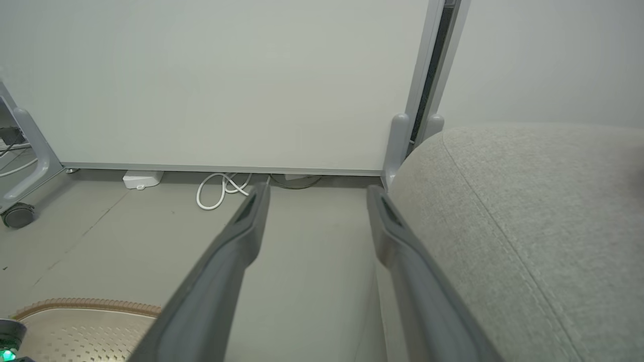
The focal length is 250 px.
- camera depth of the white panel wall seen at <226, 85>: 54.1 centimetres
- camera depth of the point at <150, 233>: 58.3 centimetres
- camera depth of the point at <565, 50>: 46.8 centimetres
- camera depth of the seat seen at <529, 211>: 16.5 centimetres
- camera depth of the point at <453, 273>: 17.7 centimetres
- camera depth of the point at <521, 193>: 17.9 centimetres
